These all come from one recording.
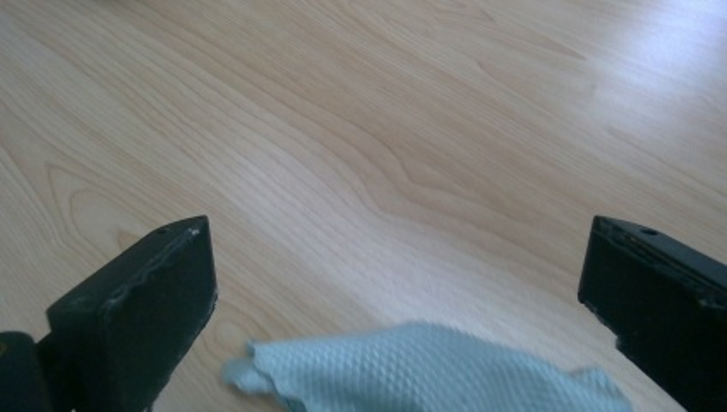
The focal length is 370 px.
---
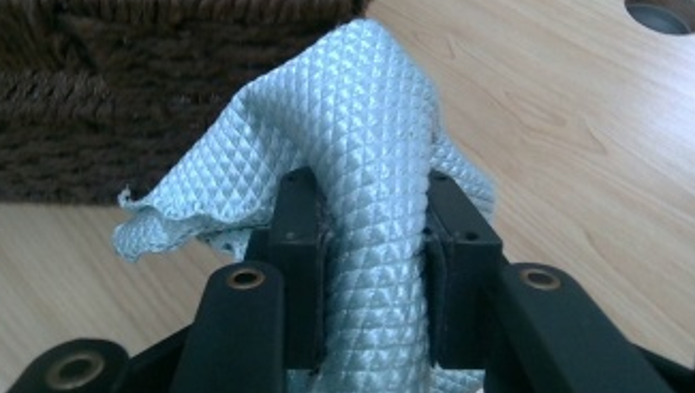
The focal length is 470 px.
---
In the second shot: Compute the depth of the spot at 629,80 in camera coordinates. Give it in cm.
27.7
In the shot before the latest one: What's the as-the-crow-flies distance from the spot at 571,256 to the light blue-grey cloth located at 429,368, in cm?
9.4
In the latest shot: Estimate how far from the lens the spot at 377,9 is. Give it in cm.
30.2
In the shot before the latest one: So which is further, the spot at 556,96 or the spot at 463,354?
spot at 556,96
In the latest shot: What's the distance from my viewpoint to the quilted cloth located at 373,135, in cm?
8.4
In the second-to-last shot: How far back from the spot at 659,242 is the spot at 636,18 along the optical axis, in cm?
21.1
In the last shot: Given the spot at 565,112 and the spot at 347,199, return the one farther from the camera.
spot at 565,112
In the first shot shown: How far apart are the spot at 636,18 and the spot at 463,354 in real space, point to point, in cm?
29.3
